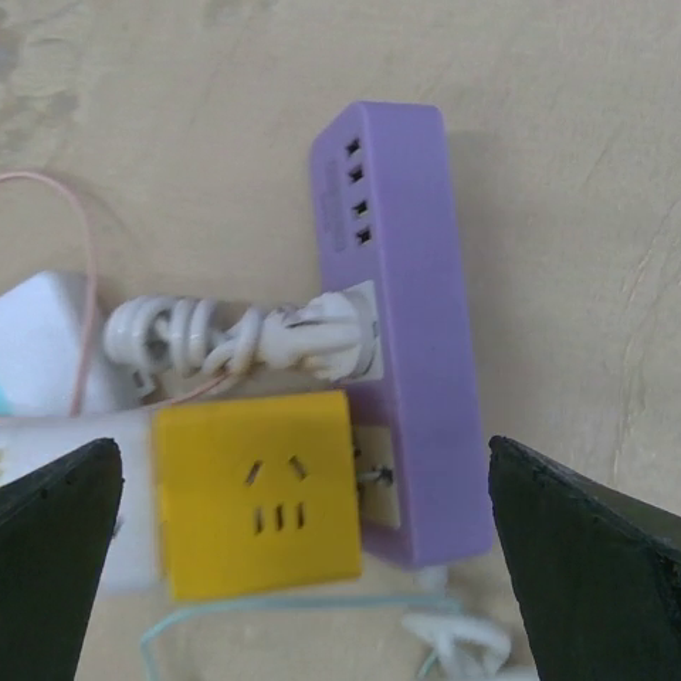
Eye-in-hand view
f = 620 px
If a robot asked for the leftmost of the yellow cube socket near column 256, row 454 and the purple power strip picked the yellow cube socket, did it make a mistake?
A. yes
B. no
B.
Would it be false to say the yellow cube socket is to the left of the purple power strip from the camera's view?
A. no
B. yes
A.
If a banner gradually covered the image from the top down, which of the yellow cube socket or the purple power strip would be hidden first?
A. the purple power strip
B. the yellow cube socket
A.
